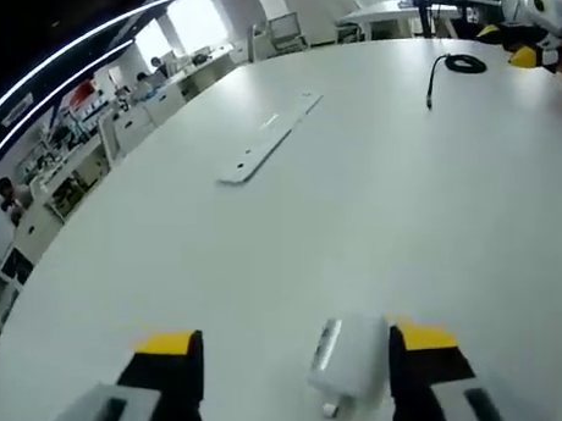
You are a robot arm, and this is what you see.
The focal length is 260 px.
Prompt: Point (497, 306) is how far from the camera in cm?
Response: ~15 centimetres

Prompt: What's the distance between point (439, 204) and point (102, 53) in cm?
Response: ~434 centimetres

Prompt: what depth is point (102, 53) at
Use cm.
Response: ~259 centimetres

